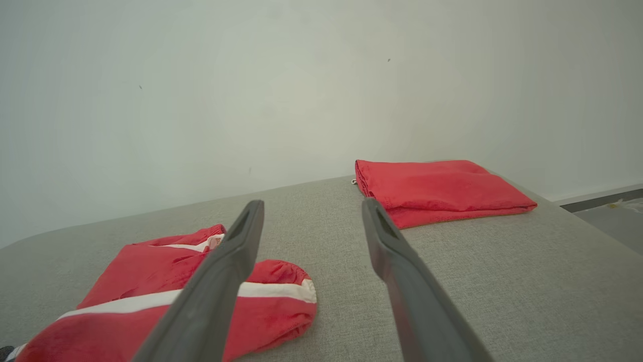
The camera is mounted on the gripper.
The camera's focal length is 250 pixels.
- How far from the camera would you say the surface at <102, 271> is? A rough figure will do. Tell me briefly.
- About 318 millimeters from the camera.
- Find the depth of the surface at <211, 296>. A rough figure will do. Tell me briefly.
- Roughly 65 millimeters.
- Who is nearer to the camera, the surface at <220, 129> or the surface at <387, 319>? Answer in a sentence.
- The surface at <387, 319> sits closer.
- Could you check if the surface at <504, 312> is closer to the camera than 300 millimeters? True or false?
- true
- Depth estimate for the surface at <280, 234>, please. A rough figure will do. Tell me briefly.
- Depth: 334 millimeters.
